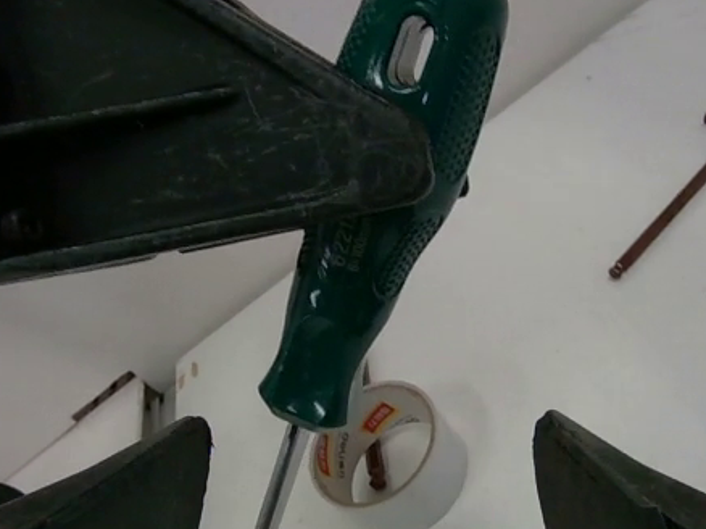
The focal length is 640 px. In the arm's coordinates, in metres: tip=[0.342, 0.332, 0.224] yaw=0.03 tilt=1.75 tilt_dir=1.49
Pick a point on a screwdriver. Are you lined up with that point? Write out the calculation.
Screwdriver: at (342, 307)
Where the gripper would land if lowered straight down: (369, 430)
Error right in the picture ≈ 0.012 m (measured parallel to the ground, though from here the point appears left of the landing spot)
Error up in the picture ≈ 0.004 m
Picture right, in the arm's axes = (cos(yaw), sin(yaw)) = (cos(0.03), sin(0.03)) = (1.000, 0.030)
Picture up, in the arm's axes = (-sin(yaw), cos(yaw)) = (-0.030, 1.000)
Move = error right × picture right + error up × picture up = 0.012 × (1.000, 0.030) + 0.004 × (-0.030, 1.000) = (0.012, 0.004) m
Goal = tip + move = (0.342, 0.332) + (0.012, 0.004) = (0.354, 0.336) m
Distance to move = √(0.012² + 0.004²) = 0.013 m
Lined up (within 0.02 m)? 0.013 < 0.02, so yes
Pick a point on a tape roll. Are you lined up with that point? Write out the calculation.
Tape roll: at (397, 458)
Where the gripper would land if lowered straight down: (369, 430)
Error right in the picture ≈ -0.099 m (measured parallel to the ground, though from here the point appears right of the landing spot)
Error up in the picture ≈ 0.185 m (measured parallel to the ground, though from here the point appears below the landing spot)
Picture right, in the arm's axes = (cos(yaw), sin(yaw)) = (cos(0.03), sin(0.03)) = (1.000, 0.030)
Picture up, in the arm's axes = (-sin(yaw), cos(yaw)) = (-0.030, 1.000)
Move = error right × picture right + error up × picture up = -0.099 × (1.000, 0.030) + 0.185 × (-0.030, 1.000) = (-0.105, 0.182) m
Goal = tip + move = (0.342, 0.332) + (-0.105, 0.182) = (0.237, 0.514) m
Distance to move = √((-0.105)² + 0.182²) = 0.210 m
Lined up (within 0.02 m)? 0.210 ≥ 0.02, so no
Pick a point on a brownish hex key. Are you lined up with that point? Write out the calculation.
Brownish hex key: at (684, 194)
Where the gripper would land if lowered straight down: (369, 430)
Error right in the picture ≈ 0.138 m
Error up in the picture ≈ 0.293 m
Picture right, in the arm's axes = (cos(yaw), sin(yaw)) = (cos(0.03), sin(0.03)) = (1.000, 0.030)
Picture up, in the arm's axes = (-sin(yaw), cos(yaw)) = (-0.030, 1.000)
Move = error right × picture right + error up × picture up = 0.138 × (1.000, 0.030) + 0.293 × (-0.030, 1.000) = (0.129, 0.297) m
Goal = tip + move = (0.342, 0.332) + (0.129, 0.297) = (0.471, 0.629) m
Distance to move = √(0.129² + 0.297²) = 0.324 m
Lined up (within 0.02 m)? 0.324 ≥ 0.02, so no
